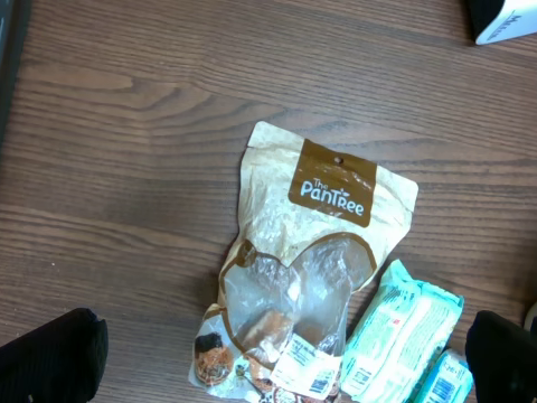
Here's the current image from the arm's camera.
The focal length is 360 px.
Is the white barcode scanner located at [503, 18] less than 20 in from where the fingers end? (yes/no) -> yes
Which direction and how far sideways to align the fingertips with the tan PanTree snack bag located at [327, 205], in inches? Digits only. Positive means left. -> -1.6
Does the TCP fall short of the tan PanTree snack bag located at [327, 205] after 4 in along its heading? (yes/no) -> yes
